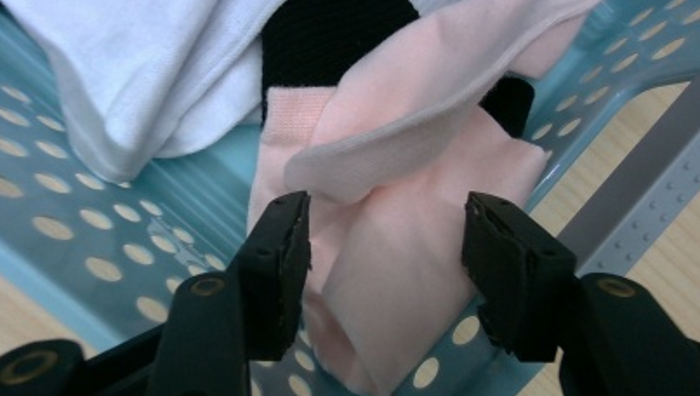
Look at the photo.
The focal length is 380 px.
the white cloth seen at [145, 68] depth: 5 inches
